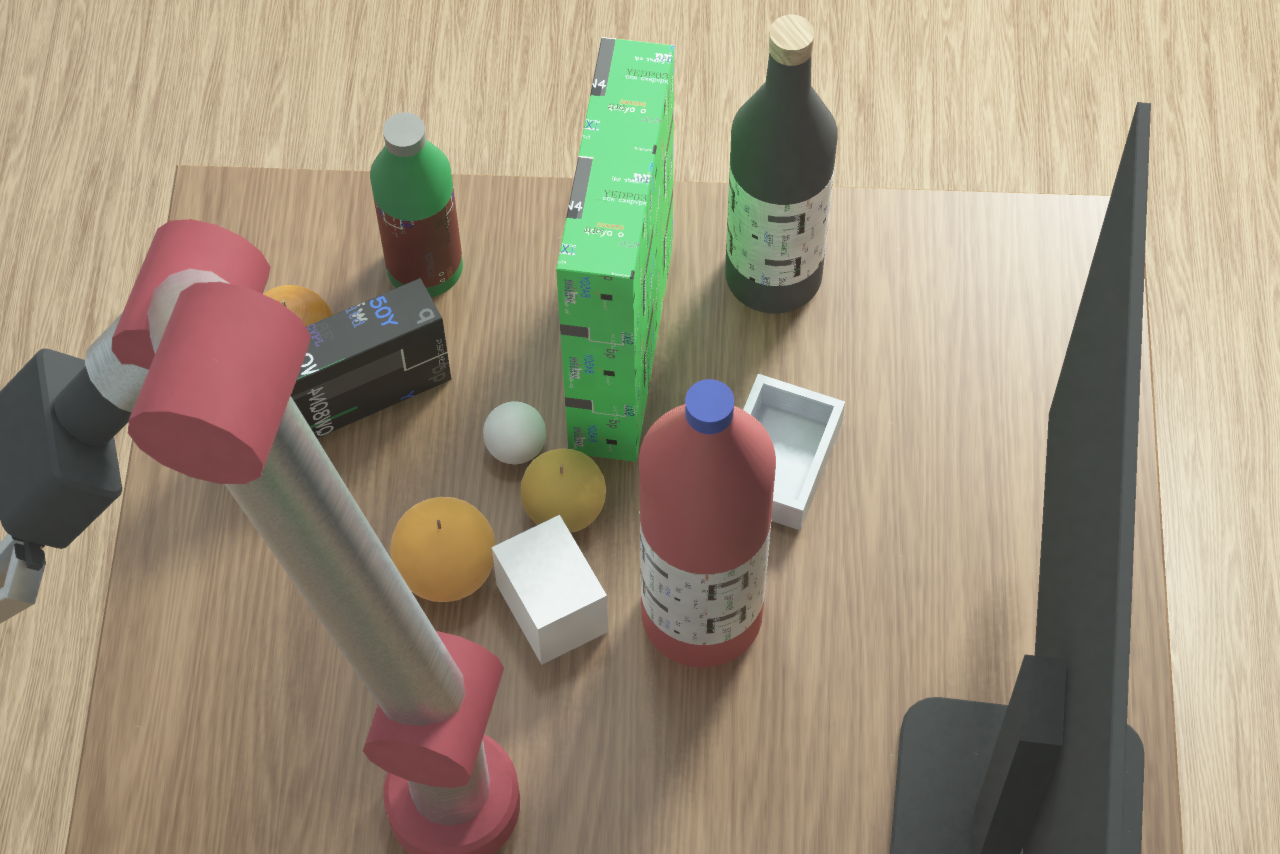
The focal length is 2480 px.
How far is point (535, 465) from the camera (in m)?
1.795
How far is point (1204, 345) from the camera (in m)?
2.705
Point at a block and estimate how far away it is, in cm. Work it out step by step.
Position in the image: (550, 589)
Opposite edges: (520, 534), (582, 644)
Apparent span = √((582 - 520)² + (644 - 534)²) = 126 px
True span ≈ 9.2 cm
Depth = focal length × true span / apparent span = 2480 × 9.2 / 126 = 181.1 cm
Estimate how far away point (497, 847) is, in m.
1.699
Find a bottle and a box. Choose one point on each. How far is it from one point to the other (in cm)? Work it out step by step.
Bottle: pixel (780, 180), depth ≈ 175.6 cm
Box: pixel (617, 247), depth ≈ 163.9 cm
Difference in the image plane ≈ 12.7 cm
Depth difference = 175.6 - 163.9 = 11.7 cm
Total distance = √(difference in the image plane² + depth difference²) = √(12.7² + 11.7²) = 17.3 cm
